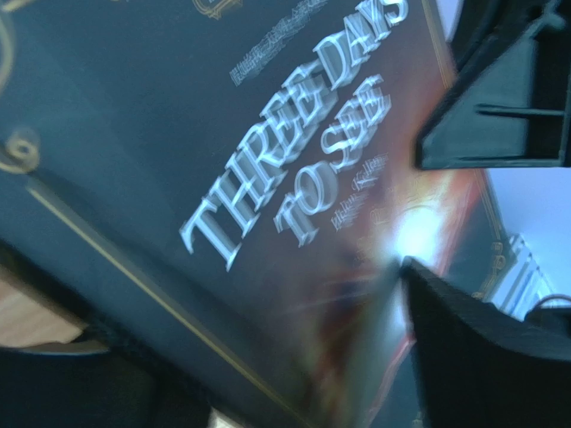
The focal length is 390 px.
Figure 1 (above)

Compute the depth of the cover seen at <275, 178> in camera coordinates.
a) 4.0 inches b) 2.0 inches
a
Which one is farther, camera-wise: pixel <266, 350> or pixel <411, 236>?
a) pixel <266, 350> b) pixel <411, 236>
b
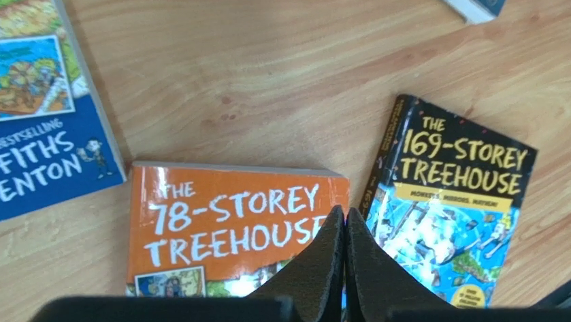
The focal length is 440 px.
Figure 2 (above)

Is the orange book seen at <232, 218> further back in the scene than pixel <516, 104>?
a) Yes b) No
b
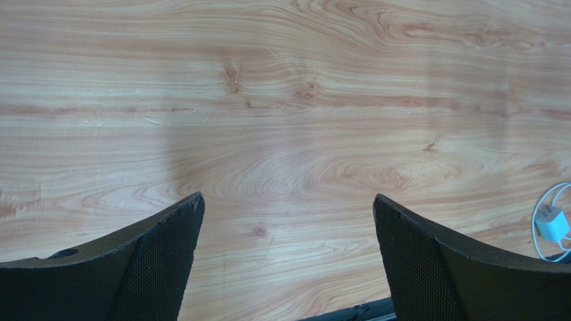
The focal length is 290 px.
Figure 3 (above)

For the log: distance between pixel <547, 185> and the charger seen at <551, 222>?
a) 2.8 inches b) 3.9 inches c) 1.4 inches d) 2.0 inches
a
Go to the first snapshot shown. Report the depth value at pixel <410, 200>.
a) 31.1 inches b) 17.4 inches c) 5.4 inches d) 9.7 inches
c
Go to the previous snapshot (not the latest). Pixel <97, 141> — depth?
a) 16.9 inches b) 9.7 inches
b
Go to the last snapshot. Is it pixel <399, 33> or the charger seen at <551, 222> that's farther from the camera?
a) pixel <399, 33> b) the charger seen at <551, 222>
b
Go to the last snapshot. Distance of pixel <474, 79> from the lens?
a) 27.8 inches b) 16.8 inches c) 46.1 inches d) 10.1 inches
b
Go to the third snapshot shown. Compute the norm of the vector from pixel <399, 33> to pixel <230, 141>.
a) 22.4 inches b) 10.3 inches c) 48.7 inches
b
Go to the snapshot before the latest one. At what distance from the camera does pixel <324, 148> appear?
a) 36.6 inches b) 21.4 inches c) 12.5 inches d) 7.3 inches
c
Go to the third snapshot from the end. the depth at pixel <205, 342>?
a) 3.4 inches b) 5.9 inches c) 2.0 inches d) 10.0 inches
a
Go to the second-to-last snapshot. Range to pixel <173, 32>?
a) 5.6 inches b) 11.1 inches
b
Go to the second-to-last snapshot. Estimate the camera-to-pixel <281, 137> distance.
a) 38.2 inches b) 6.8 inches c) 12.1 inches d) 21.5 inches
c
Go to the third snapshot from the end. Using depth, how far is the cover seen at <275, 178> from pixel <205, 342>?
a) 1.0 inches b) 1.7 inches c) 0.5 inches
b
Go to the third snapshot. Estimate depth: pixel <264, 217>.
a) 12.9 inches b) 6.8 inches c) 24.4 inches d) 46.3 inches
a
